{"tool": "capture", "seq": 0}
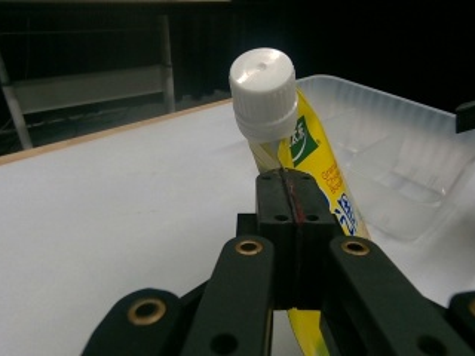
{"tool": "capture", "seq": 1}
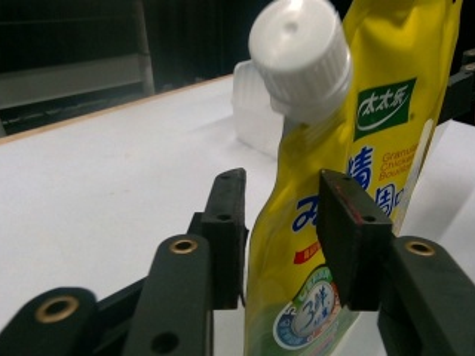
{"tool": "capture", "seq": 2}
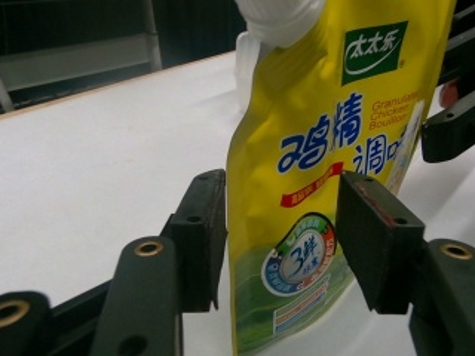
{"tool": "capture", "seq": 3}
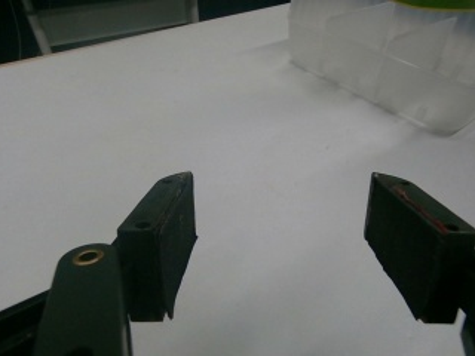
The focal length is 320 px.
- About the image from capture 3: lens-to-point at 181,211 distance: 90mm
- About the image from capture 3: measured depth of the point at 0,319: 64mm
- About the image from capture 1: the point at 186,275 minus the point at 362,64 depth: -70mm
